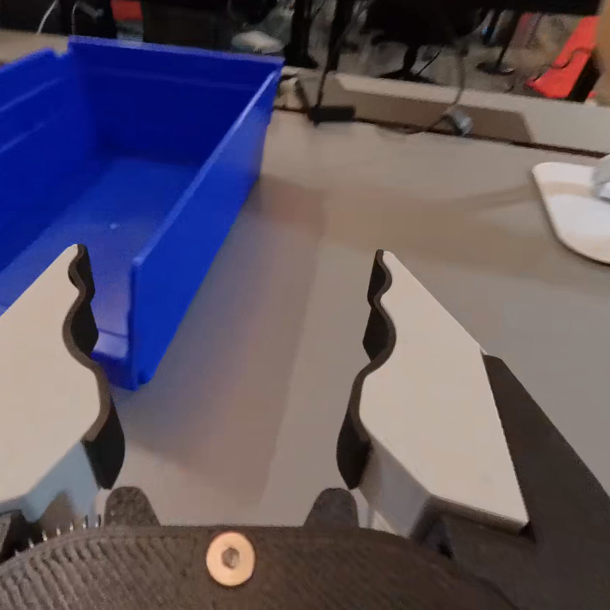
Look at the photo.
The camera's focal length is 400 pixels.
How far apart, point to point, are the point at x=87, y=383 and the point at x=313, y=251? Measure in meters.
About 0.266 m, straight-line.

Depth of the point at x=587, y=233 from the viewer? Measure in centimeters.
I'd say 38.5 cm.

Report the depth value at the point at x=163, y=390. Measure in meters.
0.226 m from the camera.

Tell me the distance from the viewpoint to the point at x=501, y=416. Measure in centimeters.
About 8.1 cm.

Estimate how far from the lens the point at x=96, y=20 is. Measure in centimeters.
113.5 cm or so.

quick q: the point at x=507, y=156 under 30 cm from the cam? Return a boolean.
false

